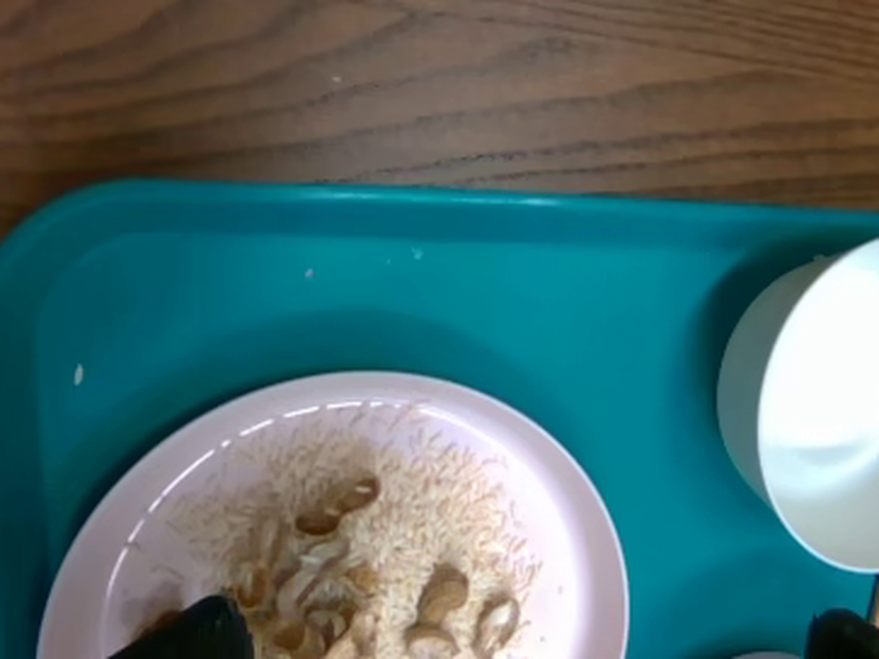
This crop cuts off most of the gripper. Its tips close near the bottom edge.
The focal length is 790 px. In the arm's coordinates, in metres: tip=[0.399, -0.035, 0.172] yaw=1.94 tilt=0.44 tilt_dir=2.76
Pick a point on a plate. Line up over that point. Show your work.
Plate: at (434, 434)
Where the gripper would land: (369, 400)
Gap right in the image ~ 0.022 m
Gap up in the image ~ -0.013 m
Image right, in the arm's axes = (cos(yaw), sin(yaw)) = (cos(1.94), sin(1.94)) = (-0.361, 0.933)
Image up, in the arm's axes = (-sin(yaw), cos(yaw)) = (-0.933, -0.361)
Move = gap right * image right + gap up * image up = 0.022 * (-0.361, 0.933) + (-0.013) * (-0.933, -0.361) = (0.004, 0.025) m
Target = tip + move = (0.399, -0.035) + (0.004, 0.025) = (0.403, -0.010) m
Length of the move = sqrt(0.004**2 + 0.025**2) = 0.025 m
Already lined up (within 0.02 m)? 0.025 >= 0.02, so no
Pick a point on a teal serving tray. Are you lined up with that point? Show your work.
Teal serving tray: at (202, 289)
Where the gripper would land: (369, 400)
Gap right in the image ~ -0.048 m
Gap up in the image ~ 0.035 m
Image right, in the arm's axes = (cos(yaw), sin(yaw)) = (cos(1.94), sin(1.94)) = (-0.361, 0.933)
Image up, in the arm's axes = (-sin(yaw), cos(yaw)) = (-0.933, -0.361)
Move = gap right * image right + gap up * image up = -0.048 * (-0.361, 0.933) + 0.035 * (-0.933, -0.361) = (-0.015, -0.057) m
Target = tip + move = (0.399, -0.035) + (-0.015, -0.057) = (0.384, -0.092) m
Length of the move = sqrt((-0.015)**2 + (-0.057)**2) = 0.059 m
Lined up (within 0.02 m)? 0.059 >= 0.02, so no
